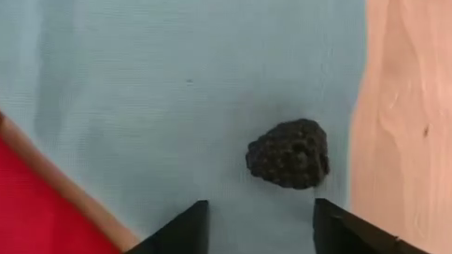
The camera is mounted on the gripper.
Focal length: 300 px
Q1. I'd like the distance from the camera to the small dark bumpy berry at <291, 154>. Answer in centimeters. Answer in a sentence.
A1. In camera coordinates, the small dark bumpy berry at <291, 154> has a depth of 9.2 centimeters.

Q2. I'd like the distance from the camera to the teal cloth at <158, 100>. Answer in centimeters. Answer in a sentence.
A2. In camera coordinates, the teal cloth at <158, 100> has a depth of 10.3 centimeters.

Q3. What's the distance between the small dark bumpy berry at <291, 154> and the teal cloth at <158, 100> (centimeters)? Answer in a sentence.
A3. Taking depth into account, the small dark bumpy berry at <291, 154> and the teal cloth at <158, 100> are 4.8 centimeters apart.

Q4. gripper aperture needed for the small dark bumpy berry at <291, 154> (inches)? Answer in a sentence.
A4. The real-world width of the small dark bumpy berry at <291, 154> is close to 1.0 inches.

